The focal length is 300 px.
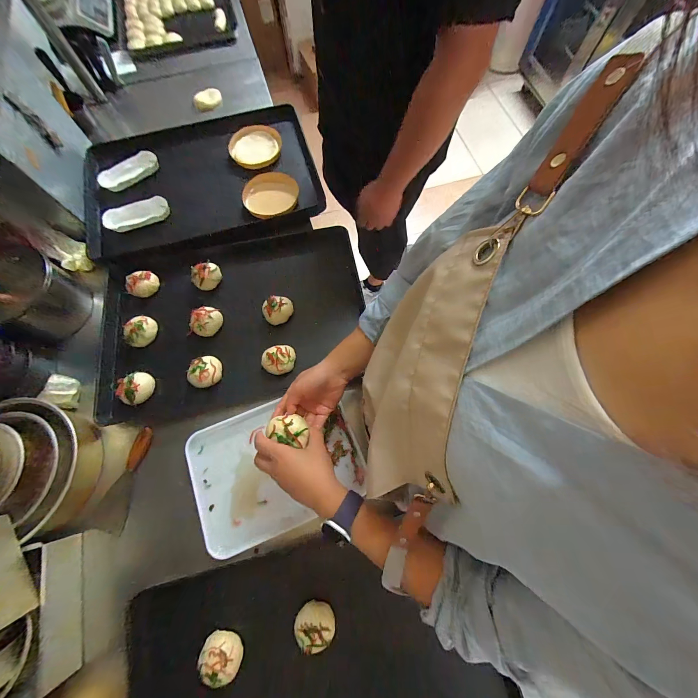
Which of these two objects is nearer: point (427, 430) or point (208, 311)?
point (427, 430)

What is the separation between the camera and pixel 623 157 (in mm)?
164

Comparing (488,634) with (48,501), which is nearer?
(488,634)

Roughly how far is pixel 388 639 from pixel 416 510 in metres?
0.49

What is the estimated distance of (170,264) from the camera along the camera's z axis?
2.398ft

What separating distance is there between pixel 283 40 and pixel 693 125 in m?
2.80

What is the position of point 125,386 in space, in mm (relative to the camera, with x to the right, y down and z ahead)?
(-458, 78, 617)

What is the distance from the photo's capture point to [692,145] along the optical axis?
0.457 feet

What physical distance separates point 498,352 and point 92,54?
1453 millimetres

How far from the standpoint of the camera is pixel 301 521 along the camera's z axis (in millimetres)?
564

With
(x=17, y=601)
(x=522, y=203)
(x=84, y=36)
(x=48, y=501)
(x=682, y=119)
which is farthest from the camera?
(x=84, y=36)

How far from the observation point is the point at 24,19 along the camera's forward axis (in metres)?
0.82

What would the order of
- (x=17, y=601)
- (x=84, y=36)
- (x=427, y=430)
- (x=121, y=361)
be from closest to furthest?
(x=427, y=430) → (x=17, y=601) → (x=121, y=361) → (x=84, y=36)

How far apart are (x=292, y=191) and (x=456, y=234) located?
63.0cm

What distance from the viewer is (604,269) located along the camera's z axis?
0.509 ft

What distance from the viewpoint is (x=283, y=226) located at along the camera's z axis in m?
0.76

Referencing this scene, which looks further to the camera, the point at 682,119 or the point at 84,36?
the point at 84,36

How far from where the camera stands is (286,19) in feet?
6.03

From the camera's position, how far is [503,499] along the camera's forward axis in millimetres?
190

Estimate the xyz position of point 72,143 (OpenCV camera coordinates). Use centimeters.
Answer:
(-75.5, -56.1, 82.0)

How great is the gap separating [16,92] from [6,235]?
334mm

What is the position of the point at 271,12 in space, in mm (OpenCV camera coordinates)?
(-479, -2073, 1851)

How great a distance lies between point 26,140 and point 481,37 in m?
0.90
